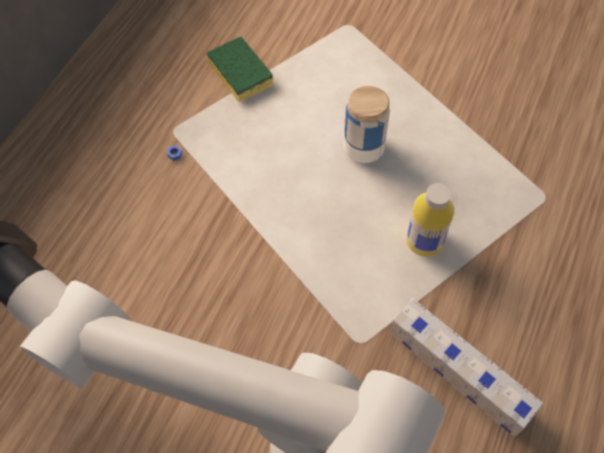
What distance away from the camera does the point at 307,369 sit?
0.642 metres

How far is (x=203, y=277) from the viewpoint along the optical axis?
932 millimetres

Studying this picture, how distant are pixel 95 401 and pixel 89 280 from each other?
0.167m

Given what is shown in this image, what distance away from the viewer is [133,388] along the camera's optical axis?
859 mm

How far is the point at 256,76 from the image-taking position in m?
1.069

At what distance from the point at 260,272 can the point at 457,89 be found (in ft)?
1.427

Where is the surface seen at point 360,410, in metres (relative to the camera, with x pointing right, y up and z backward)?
(0.049, -0.152, -0.576)

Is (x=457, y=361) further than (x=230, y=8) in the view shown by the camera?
No

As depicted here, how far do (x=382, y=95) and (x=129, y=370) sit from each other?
0.504 metres

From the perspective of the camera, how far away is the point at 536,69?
43.45 inches

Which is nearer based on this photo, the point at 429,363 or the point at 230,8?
the point at 429,363

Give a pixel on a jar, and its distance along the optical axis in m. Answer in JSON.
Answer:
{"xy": [366, 124], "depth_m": 0.937}

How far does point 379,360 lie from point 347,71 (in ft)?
1.565

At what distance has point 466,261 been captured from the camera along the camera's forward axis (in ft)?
3.074

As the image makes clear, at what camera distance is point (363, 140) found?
0.963 meters

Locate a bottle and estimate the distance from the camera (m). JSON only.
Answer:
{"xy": [430, 221], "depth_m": 0.866}

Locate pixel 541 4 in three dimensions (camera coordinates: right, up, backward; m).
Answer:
(0.405, 0.376, -1.174)

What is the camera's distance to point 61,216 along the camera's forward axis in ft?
3.223

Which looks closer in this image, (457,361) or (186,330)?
(457,361)
